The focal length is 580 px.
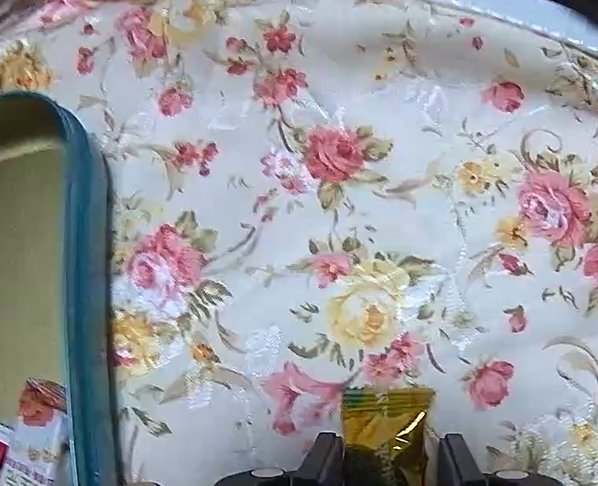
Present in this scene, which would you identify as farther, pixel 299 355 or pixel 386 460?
pixel 299 355

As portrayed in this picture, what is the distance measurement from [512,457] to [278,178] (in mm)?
121

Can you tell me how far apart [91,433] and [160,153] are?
0.104 m

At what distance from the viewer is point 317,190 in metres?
0.199

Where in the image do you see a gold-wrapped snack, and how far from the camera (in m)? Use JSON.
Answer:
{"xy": [386, 467], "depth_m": 0.139}

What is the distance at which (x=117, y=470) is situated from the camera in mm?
175

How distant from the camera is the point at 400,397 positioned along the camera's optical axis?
0.145 m

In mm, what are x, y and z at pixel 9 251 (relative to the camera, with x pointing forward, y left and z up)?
(208, 113, -1)

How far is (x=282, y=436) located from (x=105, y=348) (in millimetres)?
65

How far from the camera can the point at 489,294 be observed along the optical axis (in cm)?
17.8

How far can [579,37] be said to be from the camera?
18.9cm

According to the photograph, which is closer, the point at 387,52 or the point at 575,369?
the point at 575,369

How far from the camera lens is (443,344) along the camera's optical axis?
175 mm

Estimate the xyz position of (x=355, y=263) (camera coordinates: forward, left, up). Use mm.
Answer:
(188, -18, -7)

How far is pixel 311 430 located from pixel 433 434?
0.123 ft

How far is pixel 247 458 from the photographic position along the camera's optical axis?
0.171 m

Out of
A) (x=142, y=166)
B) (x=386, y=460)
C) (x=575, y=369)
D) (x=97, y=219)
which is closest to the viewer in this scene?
(x=386, y=460)

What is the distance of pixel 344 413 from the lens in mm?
145
